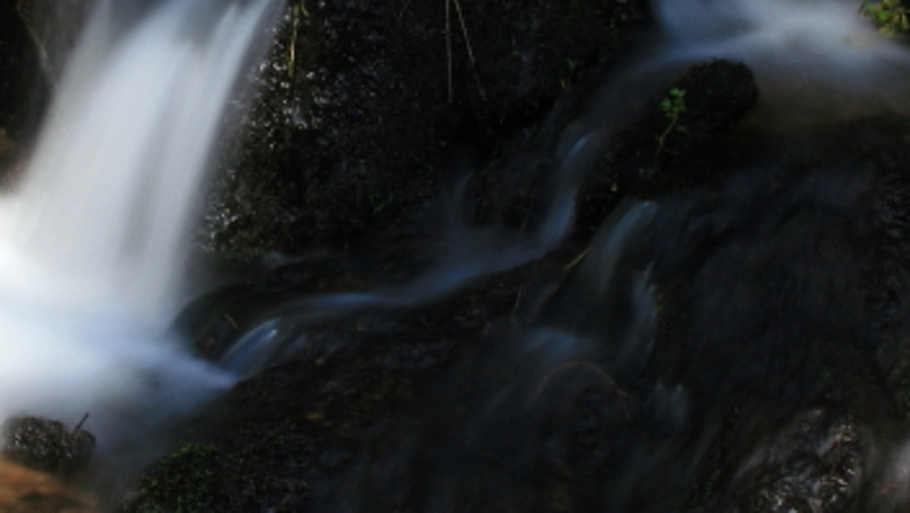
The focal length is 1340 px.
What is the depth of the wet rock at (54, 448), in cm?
478.9
